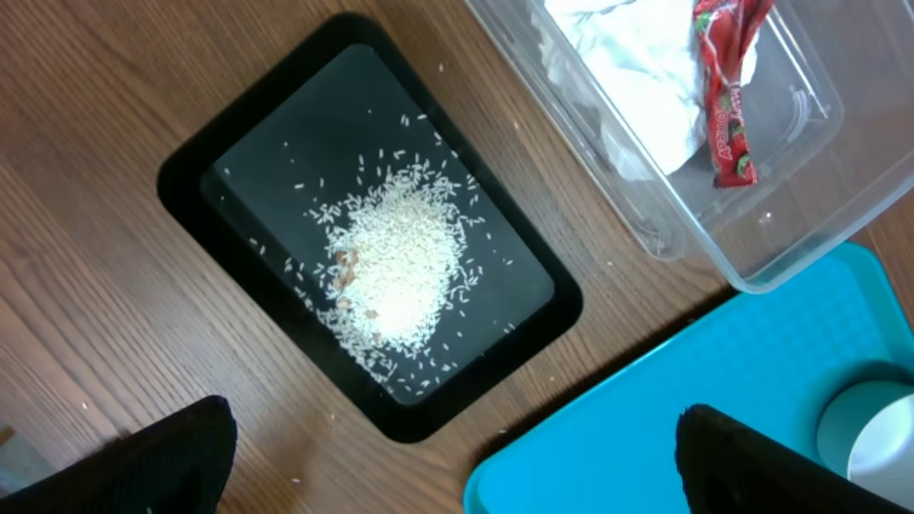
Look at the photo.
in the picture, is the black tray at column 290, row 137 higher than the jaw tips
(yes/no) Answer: Yes
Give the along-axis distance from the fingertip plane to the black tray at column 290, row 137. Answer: 27.7 centimetres
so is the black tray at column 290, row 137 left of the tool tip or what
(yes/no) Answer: Yes
